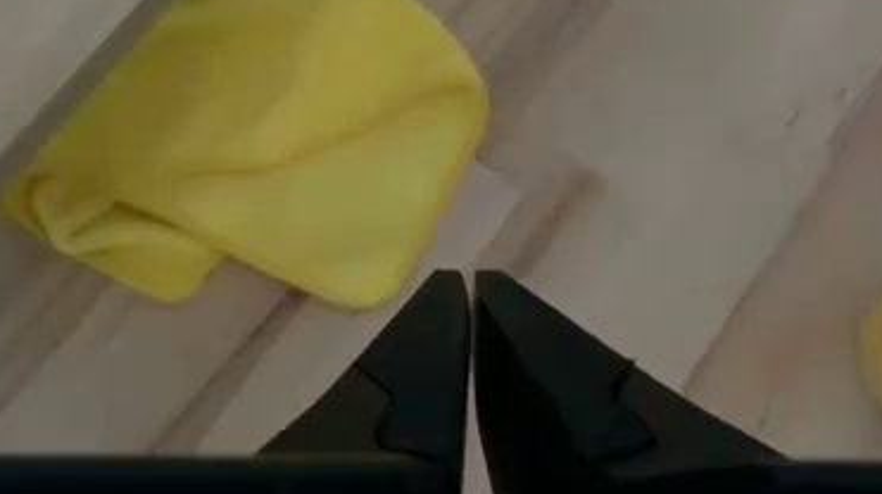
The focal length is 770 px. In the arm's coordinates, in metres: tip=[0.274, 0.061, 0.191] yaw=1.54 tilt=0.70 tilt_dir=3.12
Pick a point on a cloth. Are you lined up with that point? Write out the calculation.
Cloth: pixel (272, 143)
Going straight down, the gripper lands at: (436, 406)
Offset right in the image ≈ -0.066 m
Offset up in the image ≈ 0.102 m
Image right, in the arm's axes = (cos(yaw), sin(yaw)) = (cos(1.54), sin(1.54)) = (0.031, 1.000)
Image up, in the arm's axes = (-sin(yaw), cos(yaw)) = (-1.000, 0.031)
Move = offset right × image right + offset up × image up = -0.066 × (0.031, 1.000) + 0.102 × (-1.000, 0.031) = (-0.104, -0.063) m
Goal = tip + move = (0.274, 0.061) + (-0.104, -0.063) = (0.170, -0.002) m
Distance to move = √((-0.104)² + (-0.063)²) = 0.122 m
Lined up (within 0.02 m)? 0.122 ≥ 0.02, so no
